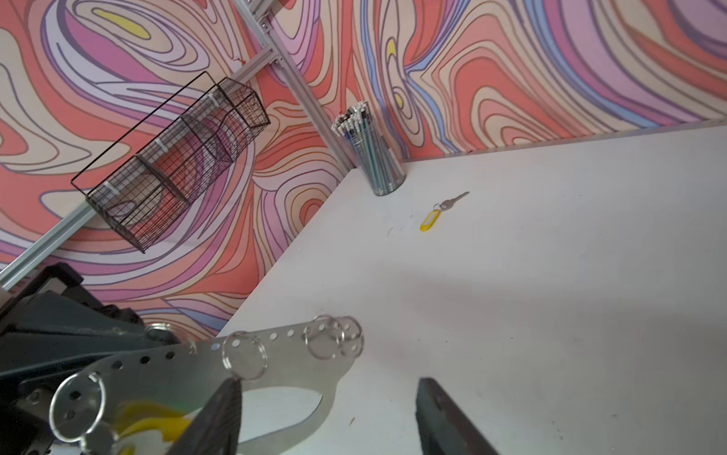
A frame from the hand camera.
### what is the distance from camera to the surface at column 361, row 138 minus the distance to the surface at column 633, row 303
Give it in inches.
12.1

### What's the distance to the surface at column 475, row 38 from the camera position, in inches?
20.6

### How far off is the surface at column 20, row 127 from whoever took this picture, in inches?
18.8

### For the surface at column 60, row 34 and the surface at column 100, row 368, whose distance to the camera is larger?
surface at column 60, row 34

